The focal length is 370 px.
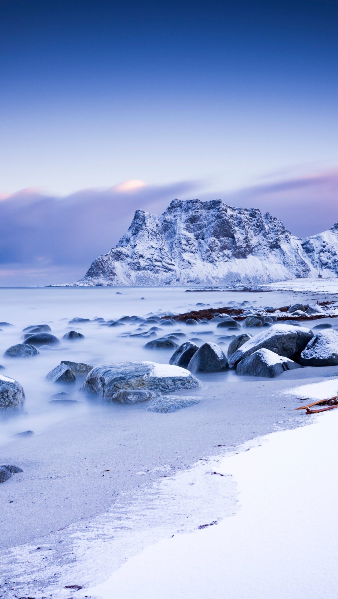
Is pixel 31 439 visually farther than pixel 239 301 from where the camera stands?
No

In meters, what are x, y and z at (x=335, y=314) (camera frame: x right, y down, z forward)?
(5.91, 0.53, 13.06)

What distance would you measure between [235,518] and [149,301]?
33216mm

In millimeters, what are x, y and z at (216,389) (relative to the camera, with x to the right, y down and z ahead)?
(595, 1121, 4578)

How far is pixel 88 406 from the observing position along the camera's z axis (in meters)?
4.41

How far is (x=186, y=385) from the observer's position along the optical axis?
4.64 meters

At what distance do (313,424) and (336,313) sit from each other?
40.5 feet

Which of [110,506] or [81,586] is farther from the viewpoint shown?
[110,506]

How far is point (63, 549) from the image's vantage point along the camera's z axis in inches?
55.9

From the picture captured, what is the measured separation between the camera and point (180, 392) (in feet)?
14.9

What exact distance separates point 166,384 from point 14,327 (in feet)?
35.5

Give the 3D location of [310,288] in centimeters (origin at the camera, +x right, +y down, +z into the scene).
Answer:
(1655, -133, 4325)

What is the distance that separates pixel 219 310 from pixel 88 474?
53.0ft

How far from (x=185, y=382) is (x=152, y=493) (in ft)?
9.30

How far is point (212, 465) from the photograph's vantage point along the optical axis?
6.64 ft

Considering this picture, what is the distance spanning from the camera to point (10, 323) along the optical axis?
15008 mm

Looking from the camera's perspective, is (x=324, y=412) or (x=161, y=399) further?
(x=161, y=399)

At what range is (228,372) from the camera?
5641mm

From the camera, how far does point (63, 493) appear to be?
201 centimetres

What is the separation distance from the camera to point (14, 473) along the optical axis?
2.38 metres

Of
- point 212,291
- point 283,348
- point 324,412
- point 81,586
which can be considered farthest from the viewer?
point 212,291

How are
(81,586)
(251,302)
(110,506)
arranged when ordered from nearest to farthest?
(81,586), (110,506), (251,302)

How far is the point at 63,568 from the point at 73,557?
0.06 meters
